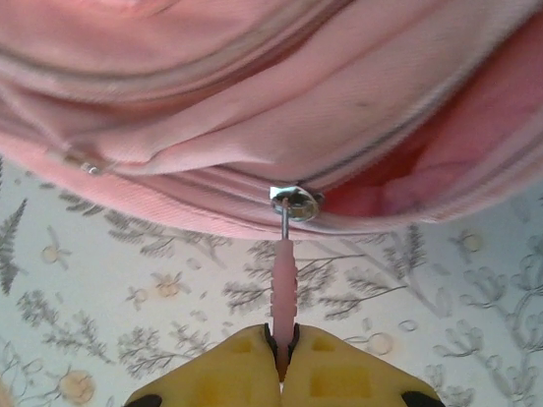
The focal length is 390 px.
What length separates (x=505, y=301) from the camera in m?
0.15

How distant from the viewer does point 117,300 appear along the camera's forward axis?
0.595ft

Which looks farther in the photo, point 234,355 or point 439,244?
point 439,244

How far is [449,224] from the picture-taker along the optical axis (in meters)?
0.15

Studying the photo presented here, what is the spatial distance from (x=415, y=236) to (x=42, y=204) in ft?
0.57

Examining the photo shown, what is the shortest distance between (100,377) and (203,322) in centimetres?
6.0

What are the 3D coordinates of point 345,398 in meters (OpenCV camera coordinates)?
(0.012, 0.031, 0.061)

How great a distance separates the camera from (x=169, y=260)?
176mm

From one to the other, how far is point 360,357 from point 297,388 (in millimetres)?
17

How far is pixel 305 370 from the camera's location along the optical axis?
0.07 meters

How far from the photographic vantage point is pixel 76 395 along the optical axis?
18.6 centimetres

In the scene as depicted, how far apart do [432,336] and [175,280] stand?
0.11m

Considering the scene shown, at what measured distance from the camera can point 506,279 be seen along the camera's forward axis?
0.484ft

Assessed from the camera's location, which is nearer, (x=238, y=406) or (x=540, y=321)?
(x=238, y=406)

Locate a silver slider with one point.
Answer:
(295, 203)

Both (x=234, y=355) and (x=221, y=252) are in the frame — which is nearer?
(x=234, y=355)

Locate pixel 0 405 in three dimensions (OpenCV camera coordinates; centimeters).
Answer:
(-13.8, 10.3, 19.5)

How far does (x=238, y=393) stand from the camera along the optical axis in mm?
67
